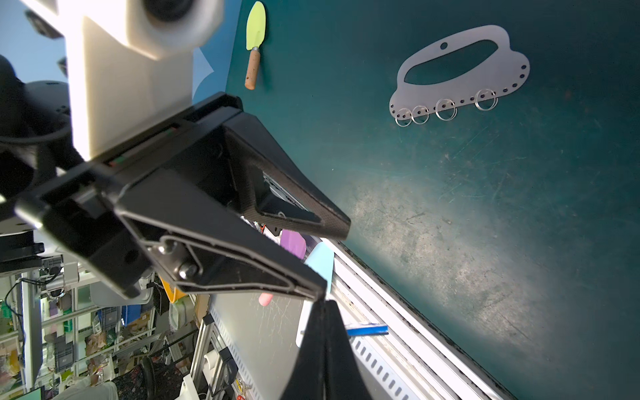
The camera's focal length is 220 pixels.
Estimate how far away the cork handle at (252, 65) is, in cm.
48.2
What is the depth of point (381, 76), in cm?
33.8
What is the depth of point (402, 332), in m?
0.33
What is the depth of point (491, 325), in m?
0.26
